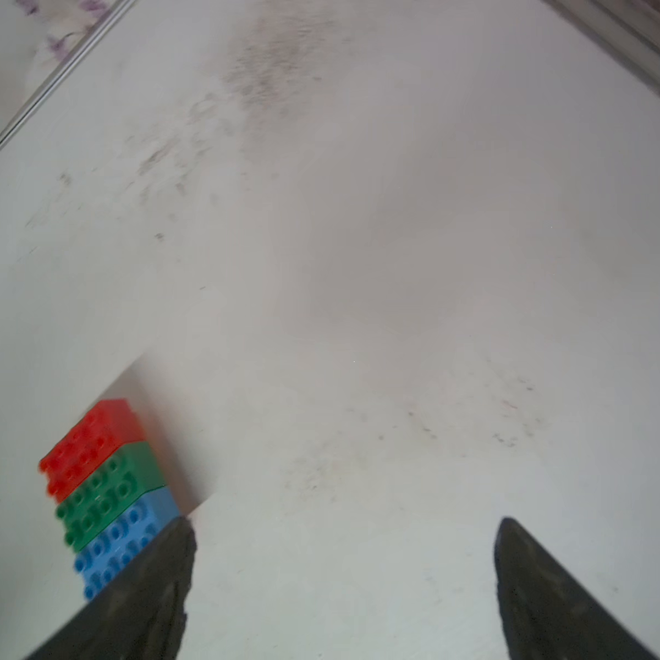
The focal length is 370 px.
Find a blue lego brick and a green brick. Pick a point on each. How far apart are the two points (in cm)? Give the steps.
Blue lego brick: at (132, 530), depth ≈ 21.7 cm
Green brick: at (129, 475), depth ≈ 22.5 cm
Gap across the image ≈ 2.8 cm
Depth gap = 22.5 - 21.7 = 0.8 cm
Distance = √(gap across the image² + depth gap²) = √(2.8² + 0.8²) = 2.9 cm
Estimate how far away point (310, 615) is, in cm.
21.9
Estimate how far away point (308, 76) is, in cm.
28.2
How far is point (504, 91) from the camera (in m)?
0.23
